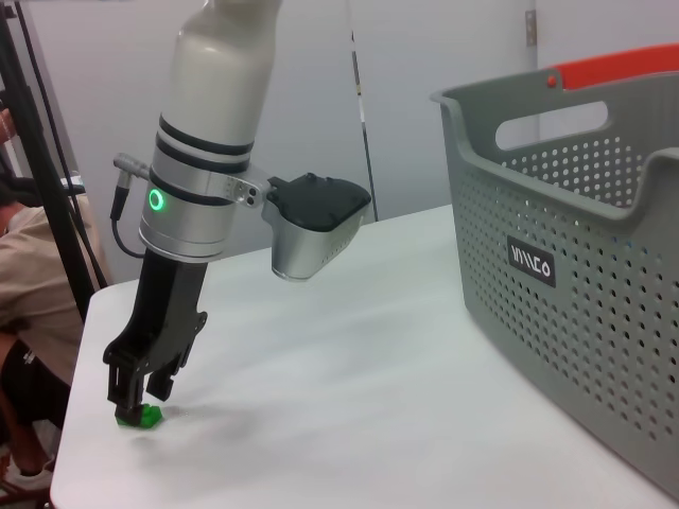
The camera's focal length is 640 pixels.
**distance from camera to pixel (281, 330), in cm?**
About 61.4 centimeters.

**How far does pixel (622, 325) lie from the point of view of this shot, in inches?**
13.5 inches or so.

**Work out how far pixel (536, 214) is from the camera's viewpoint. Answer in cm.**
39.5 centimeters, roughly.

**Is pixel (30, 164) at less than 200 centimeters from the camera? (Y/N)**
Y

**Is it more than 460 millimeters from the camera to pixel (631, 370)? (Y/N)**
N

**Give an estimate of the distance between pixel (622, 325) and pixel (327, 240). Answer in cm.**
It comes to 17.9 centimeters.

